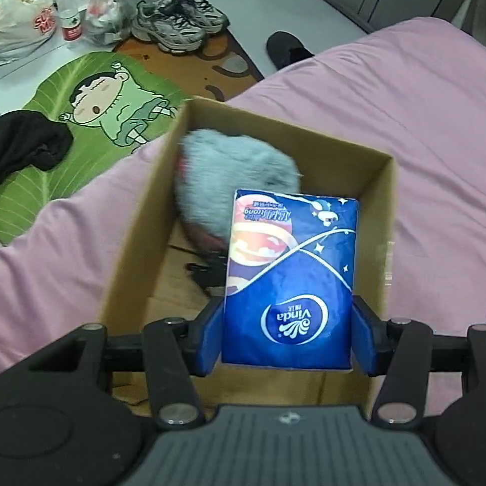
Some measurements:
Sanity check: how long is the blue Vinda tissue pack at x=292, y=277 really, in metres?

about 0.065m

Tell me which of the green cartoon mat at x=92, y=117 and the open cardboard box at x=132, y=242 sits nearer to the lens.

the open cardboard box

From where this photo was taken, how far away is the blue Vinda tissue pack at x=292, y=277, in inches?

about 5.3in

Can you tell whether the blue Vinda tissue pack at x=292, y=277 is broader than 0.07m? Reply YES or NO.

NO

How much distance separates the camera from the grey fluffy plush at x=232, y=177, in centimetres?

about 22.4cm

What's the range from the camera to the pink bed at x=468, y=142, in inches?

about 15.6in

